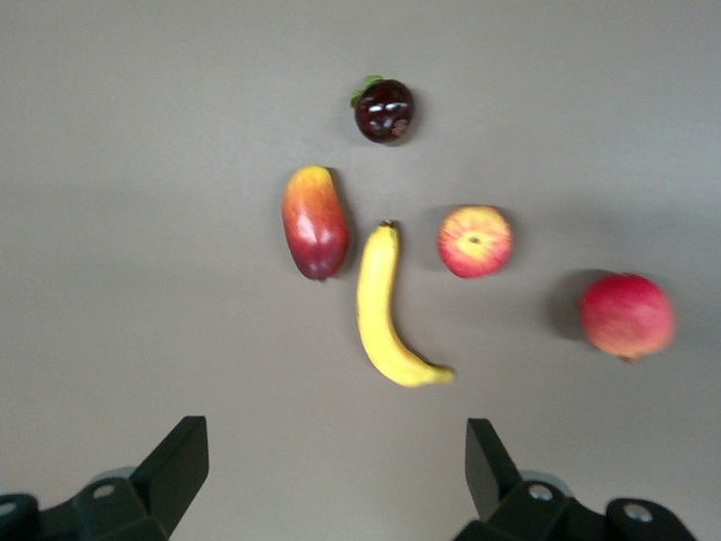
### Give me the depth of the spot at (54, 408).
63.9 cm.

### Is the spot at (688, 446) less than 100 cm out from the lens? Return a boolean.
True

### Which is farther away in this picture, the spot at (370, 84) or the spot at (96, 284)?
The spot at (96, 284).

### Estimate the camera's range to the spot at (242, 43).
48.1 cm.

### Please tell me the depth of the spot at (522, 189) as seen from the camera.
44.9 cm.

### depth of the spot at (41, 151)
56.1 cm.

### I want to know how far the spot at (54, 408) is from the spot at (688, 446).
81.8 cm.

